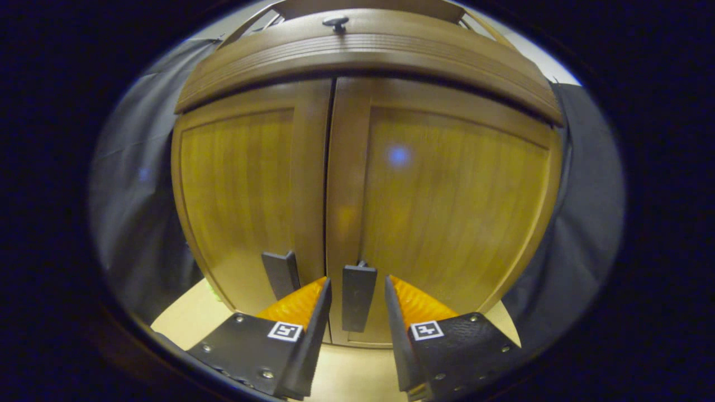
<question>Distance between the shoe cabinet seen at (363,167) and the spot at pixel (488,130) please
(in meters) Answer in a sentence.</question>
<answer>A string stretched from the shoe cabinet seen at (363,167) to the spot at pixel (488,130) would measure 0.127 metres.</answer>
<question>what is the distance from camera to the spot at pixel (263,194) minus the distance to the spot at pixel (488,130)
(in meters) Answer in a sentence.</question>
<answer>The additional distance from the camera to the spot at pixel (263,194), beyond the spot at pixel (488,130), is 0.046 metres.</answer>
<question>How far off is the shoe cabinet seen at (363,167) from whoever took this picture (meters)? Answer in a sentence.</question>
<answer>Relative to the camera, the shoe cabinet seen at (363,167) sits at a depth of 0.147 metres.</answer>
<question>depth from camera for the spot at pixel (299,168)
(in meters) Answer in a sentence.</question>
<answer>The distance from the camera to the spot at pixel (299,168) is 0.153 metres.</answer>
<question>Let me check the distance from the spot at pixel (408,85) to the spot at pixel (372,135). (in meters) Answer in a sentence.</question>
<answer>The straight-line distance between the spot at pixel (408,85) and the spot at pixel (372,135) is 0.063 metres.</answer>
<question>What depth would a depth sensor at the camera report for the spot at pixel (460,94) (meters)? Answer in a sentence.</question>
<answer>The spot at pixel (460,94) lies at roughly 0.111 metres from the camera.</answer>
